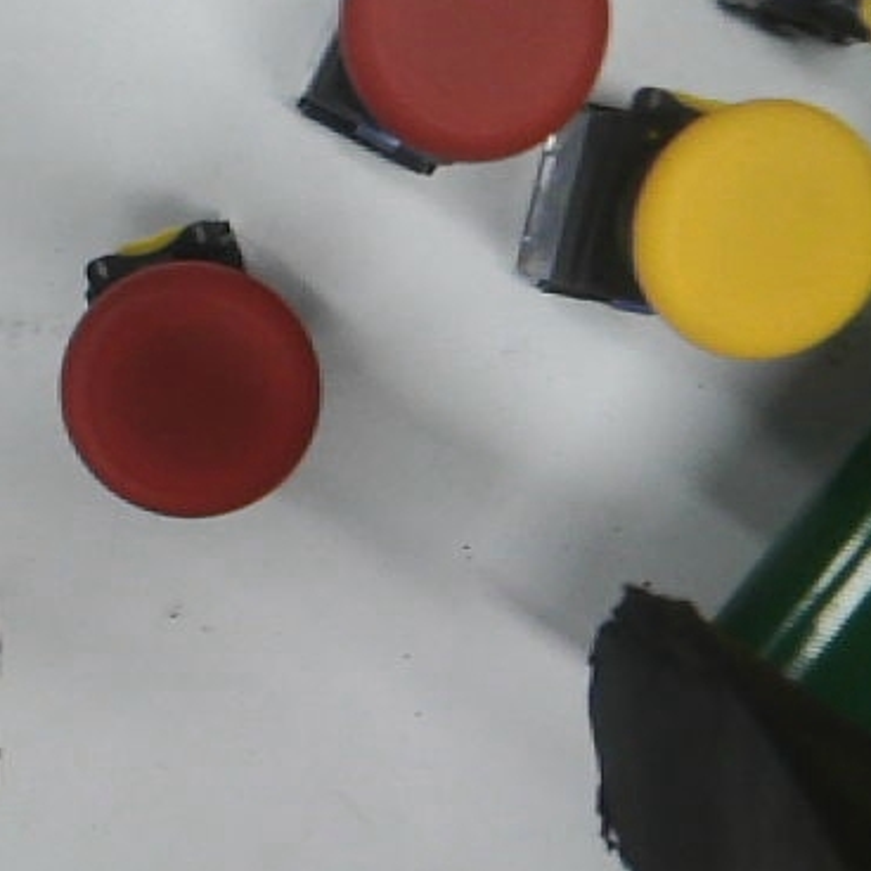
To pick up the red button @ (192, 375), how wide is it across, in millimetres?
38
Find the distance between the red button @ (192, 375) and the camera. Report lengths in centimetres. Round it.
17
